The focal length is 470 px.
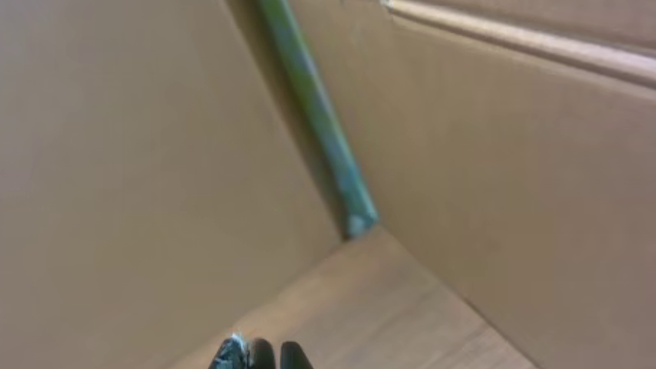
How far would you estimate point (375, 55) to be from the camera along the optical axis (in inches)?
17.76

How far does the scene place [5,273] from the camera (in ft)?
1.781

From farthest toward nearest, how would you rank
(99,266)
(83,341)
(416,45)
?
1. (83,341)
2. (99,266)
3. (416,45)

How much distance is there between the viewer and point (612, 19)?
0.739ft

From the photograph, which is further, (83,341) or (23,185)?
(83,341)

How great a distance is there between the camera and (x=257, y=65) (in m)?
0.587

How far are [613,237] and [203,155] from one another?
0.458 m

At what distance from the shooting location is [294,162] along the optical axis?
0.686 m

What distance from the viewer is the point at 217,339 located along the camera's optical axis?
74.2 cm

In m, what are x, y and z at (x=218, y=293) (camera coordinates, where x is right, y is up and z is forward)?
(-0.175, -0.175, 0.728)

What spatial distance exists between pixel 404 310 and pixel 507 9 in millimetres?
493

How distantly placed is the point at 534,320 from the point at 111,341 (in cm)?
57.2

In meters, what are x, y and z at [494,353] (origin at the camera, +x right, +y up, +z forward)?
(0.204, -0.210, 0.598)

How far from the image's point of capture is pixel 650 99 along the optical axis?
0.763ft

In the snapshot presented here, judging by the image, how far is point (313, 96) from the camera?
2.130 ft

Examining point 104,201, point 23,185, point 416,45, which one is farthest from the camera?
point 104,201

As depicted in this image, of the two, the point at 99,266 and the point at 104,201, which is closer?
the point at 104,201

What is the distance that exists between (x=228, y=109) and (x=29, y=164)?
0.247 meters

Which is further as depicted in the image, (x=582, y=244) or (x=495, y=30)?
(x=582, y=244)

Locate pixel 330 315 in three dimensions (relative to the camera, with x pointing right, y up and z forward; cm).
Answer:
(0.3, -19.9, 71.1)

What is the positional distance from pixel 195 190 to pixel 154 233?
3.33 inches

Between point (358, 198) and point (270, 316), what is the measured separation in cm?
23.9

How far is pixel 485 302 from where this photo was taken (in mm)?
591
